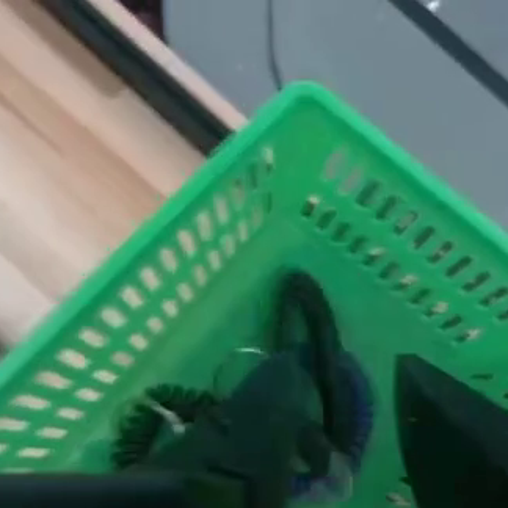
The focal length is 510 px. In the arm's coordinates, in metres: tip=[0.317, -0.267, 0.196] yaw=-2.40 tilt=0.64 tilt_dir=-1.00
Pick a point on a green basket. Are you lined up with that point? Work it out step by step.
Green basket: at (468, 290)
Spot straight below the gripper: (314, 390)
Error right in the image ~ 0.045 m
Error up in the image ~ 0.030 m
Image right, in the arm's axes = (cos(yaw), sin(yaw)) = (cos(-2.40), sin(-2.40)) = (-0.737, -0.675)
Image up, in the arm's axes = (-sin(yaw), cos(yaw)) = (0.675, -0.737)
Move = error right * image right + error up * image up = 0.045 * (-0.737, -0.675) + 0.030 * (0.675, -0.737) = (-0.013, -0.052) m
New position = tip + move = (0.317, -0.267) + (-0.013, -0.052) = (0.304, -0.319) m
Length of the move = sqrt((-0.013)**2 + (-0.052)**2) = 0.054 m
Lined up (within 0.02 m)? 0.054 >= 0.02, so no
